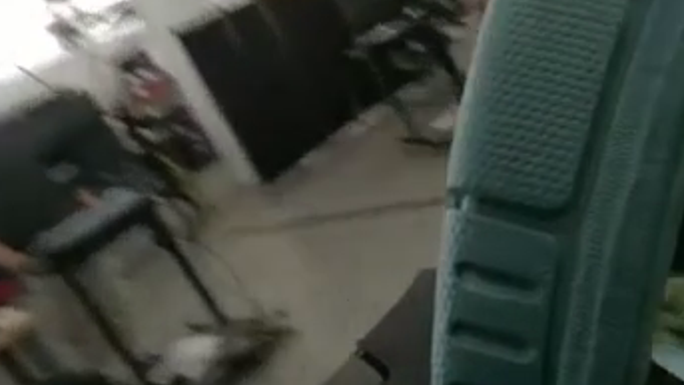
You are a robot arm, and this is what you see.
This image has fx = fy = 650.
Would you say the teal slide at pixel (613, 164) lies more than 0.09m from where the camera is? No
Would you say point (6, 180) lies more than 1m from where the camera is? Yes
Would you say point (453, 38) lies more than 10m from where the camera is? No
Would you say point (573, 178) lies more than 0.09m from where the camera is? No
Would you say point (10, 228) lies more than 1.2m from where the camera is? Yes
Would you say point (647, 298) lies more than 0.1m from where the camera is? No
